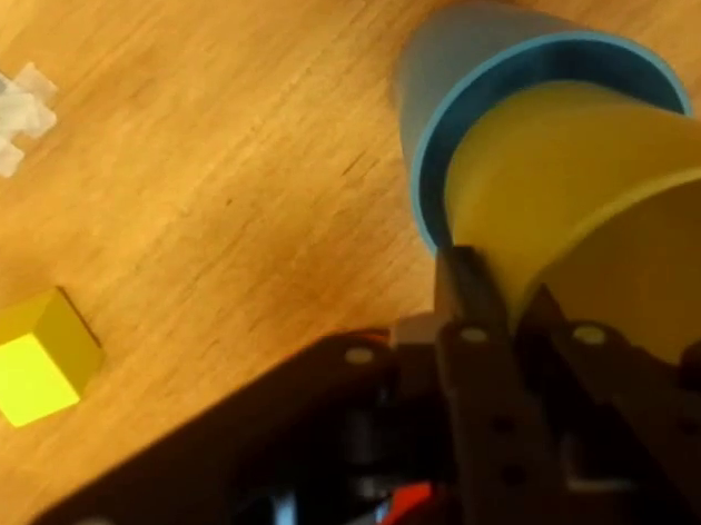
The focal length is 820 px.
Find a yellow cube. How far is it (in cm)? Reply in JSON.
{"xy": [33, 362], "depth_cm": 29.0}
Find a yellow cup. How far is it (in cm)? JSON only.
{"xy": [691, 237], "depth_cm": 19.8}
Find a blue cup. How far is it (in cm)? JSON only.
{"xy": [489, 48], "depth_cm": 20.6}
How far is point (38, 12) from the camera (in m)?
0.264
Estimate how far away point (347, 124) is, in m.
0.294
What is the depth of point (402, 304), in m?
0.332
